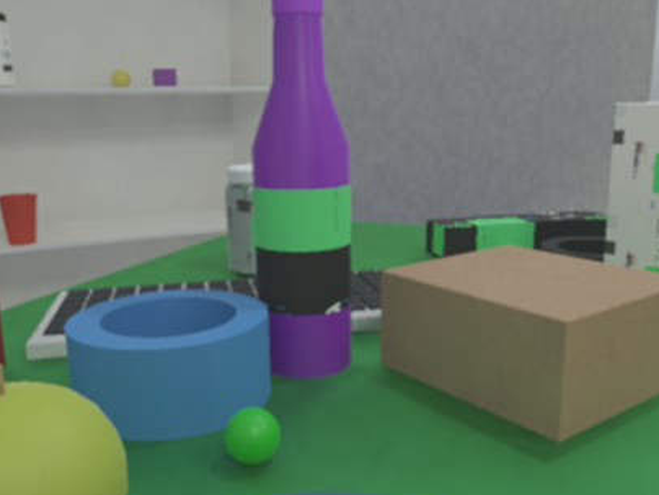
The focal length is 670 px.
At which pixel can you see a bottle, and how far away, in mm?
(302,196), 388 mm

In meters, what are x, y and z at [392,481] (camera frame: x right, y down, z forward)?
(0.028, 0.103, 0.296)

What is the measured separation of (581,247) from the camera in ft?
2.30

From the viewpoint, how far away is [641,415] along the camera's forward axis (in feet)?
1.17

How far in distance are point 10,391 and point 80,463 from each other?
3.7cm

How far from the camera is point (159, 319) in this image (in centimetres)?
41.7

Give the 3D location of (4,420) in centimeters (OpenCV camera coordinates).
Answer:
(-10.2, 5.4, 21.0)

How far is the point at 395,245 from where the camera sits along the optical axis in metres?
0.80

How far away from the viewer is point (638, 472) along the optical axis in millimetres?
300

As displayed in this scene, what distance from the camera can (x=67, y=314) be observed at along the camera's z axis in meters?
0.49

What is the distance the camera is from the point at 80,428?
221mm

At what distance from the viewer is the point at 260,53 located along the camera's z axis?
1.47 meters
